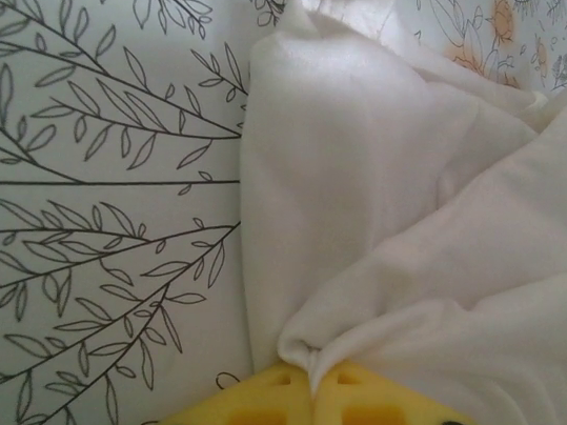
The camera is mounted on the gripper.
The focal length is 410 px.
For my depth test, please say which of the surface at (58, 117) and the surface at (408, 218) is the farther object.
The surface at (408, 218)

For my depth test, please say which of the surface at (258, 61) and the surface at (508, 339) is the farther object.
The surface at (508, 339)

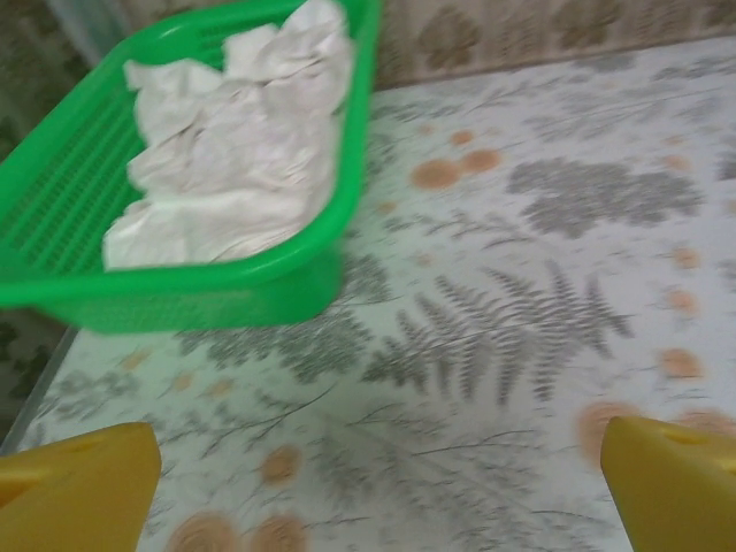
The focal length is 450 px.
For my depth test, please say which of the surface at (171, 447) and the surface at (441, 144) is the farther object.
The surface at (441, 144)

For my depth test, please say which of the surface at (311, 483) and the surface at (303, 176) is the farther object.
The surface at (303, 176)

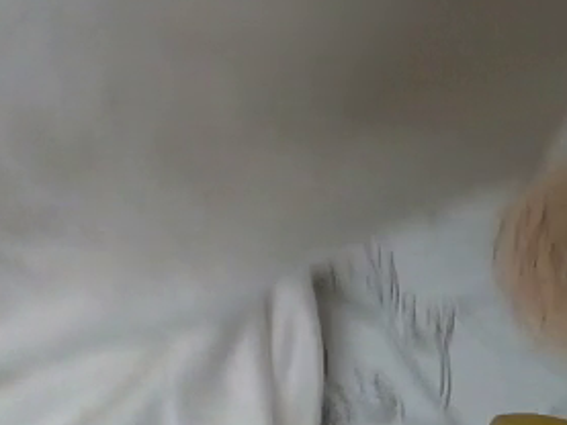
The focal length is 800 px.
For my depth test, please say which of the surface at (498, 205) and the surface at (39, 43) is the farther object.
The surface at (39, 43)

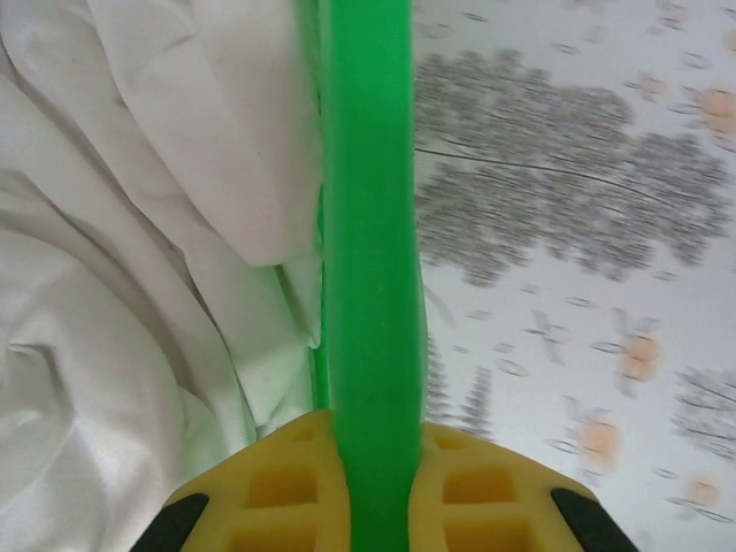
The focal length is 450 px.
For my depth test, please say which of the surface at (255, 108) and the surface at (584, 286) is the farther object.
The surface at (584, 286)

